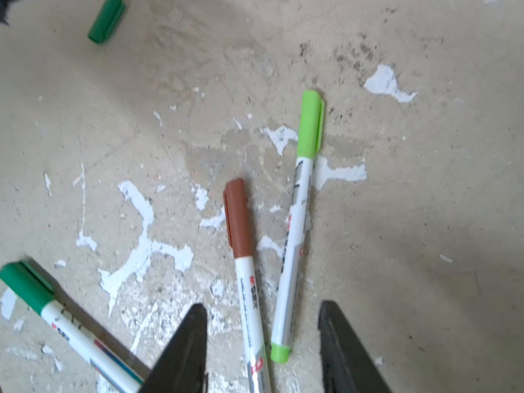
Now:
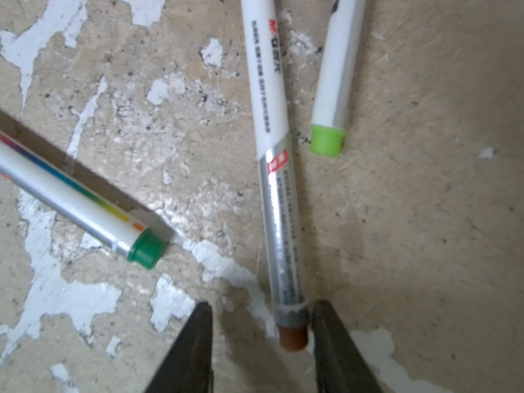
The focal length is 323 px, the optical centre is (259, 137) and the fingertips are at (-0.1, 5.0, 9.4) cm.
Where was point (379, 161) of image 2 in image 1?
[314, 364]
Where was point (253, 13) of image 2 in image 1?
[241, 273]
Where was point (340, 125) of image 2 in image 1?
[285, 343]
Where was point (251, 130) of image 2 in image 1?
[239, 340]
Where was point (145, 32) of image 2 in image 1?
[181, 274]
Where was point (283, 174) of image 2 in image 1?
[260, 375]
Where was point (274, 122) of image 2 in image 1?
[254, 340]
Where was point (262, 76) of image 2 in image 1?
[246, 311]
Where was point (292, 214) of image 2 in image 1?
out of view
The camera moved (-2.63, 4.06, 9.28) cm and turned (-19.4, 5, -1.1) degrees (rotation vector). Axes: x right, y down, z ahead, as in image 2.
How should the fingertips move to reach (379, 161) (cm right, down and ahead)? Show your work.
Match in image 1: (314, 364)
Lens distortion: small
With the camera's turn undone = (314, 364) rotated by (19.4, -5, 1.1) degrees = (276, 227)
Parallax in x = 276 - 379 = -103 px
Pixels from centre = 276 - 259 = 17 px
Depth = (focal length · move right - pixels from centre · move ahead) / parallax = (323 · (-2.63) - 17 · 9.28) / (-103) = (-849.49 - 157.76) / (-103) = -1007.25 / (-103) = 9.8 cm
Right of the camera = (x - centre x) · depth / focal length = (379 - 259) · 9.8 / 323 = 3.6 cm
Down from the camera = (y - centre y) · depth / focal length = (161 - 137) · 9.8 / 323 = 0.7 cm
From the fingertips = (right, down, depth) - fingertips = (3.6, 0.7, 9.8) - (-0.1, 5.0, 9.4) = (3.7, -4.3, 0.4) cm
Between the fingers? no
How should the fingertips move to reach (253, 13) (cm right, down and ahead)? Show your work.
Match in image 1: (241, 273)
Lens distortion: small, but non-square pixels can throw off triangulation
Estimated depth ≈ 9.4 cm
Right of the camera ≈ -0.2 cm
Down from the camera ≈ -3.4 cm
From the fingertips = (right, down, depth) - fingertips = (-0.2, -3.4, 9.4) - (-0.1, 5.0, 9.4) = (-0.1, -8.4, 0.0) cm
Between the fingers? no
